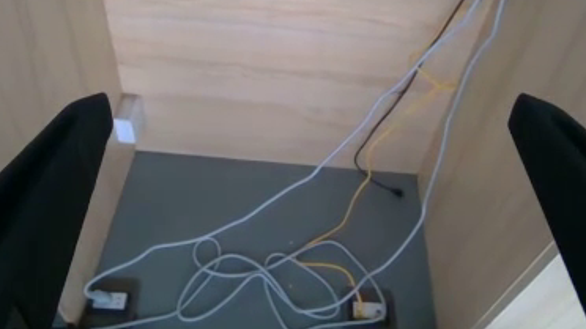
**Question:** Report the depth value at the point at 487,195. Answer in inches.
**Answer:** ~37.8 in.

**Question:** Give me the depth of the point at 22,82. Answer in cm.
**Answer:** ~73.4 cm.

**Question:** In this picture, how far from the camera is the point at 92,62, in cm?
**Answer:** ~98.5 cm.

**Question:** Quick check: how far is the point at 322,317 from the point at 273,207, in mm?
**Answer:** ~285 mm.

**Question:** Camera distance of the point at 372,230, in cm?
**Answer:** ~127.7 cm.

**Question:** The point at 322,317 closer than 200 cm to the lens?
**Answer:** Yes.

